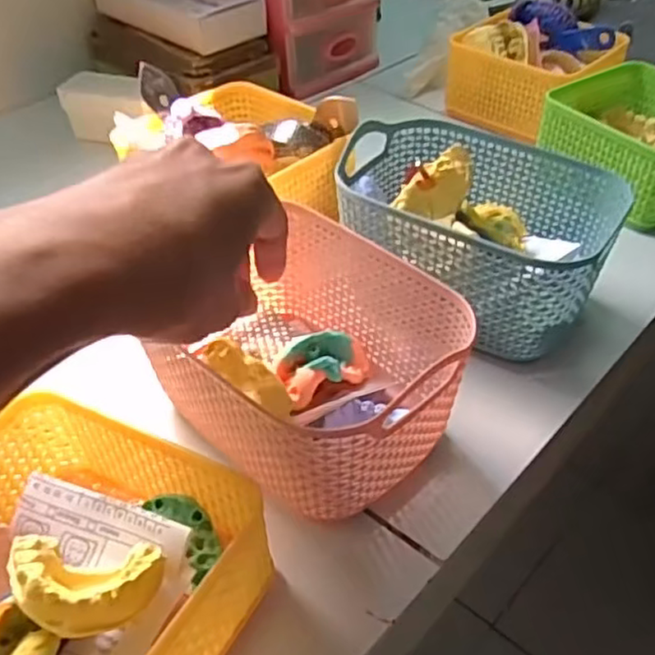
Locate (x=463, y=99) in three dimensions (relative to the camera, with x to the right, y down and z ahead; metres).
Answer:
(0.131, -0.206, 0.639)

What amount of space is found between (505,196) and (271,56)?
31.1 centimetres

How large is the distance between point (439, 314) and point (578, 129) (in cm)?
27.7

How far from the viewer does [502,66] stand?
23.73 inches

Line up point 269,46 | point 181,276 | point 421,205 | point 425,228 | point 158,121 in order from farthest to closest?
1. point 269,46
2. point 158,121
3. point 421,205
4. point 425,228
5. point 181,276

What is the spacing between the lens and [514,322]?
373mm

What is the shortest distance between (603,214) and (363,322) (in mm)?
173

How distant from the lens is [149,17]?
0.65m

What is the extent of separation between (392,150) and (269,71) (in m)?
0.26

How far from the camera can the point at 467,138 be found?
0.46 meters

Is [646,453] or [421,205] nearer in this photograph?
[421,205]

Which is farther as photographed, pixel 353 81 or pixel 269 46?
pixel 353 81

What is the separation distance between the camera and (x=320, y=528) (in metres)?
0.31

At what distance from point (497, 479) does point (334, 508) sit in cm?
9.3

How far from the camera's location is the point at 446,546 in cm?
30.2

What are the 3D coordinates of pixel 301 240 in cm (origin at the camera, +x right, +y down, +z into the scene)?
(-1.3, -4.7, 39.0)

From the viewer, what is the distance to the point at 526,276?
0.35 metres

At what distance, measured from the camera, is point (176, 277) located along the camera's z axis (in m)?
0.22

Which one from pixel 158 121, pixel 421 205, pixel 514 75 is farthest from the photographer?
pixel 514 75

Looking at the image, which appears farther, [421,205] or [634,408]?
[634,408]

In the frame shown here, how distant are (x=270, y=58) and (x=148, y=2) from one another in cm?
11.2

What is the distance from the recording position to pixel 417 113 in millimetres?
679

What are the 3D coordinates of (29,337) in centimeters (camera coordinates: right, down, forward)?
(-7.7, 0.4, 17.9)
